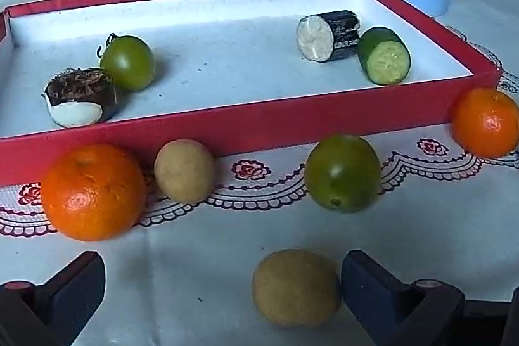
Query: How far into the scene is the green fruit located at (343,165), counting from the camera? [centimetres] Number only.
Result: 19.6
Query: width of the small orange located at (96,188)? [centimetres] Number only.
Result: 4.3
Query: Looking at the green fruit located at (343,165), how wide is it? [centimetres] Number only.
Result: 3.4
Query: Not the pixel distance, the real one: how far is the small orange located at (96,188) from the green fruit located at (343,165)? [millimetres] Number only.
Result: 101
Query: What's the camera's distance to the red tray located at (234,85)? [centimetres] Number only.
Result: 30.1
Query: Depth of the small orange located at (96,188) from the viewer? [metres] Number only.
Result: 0.180
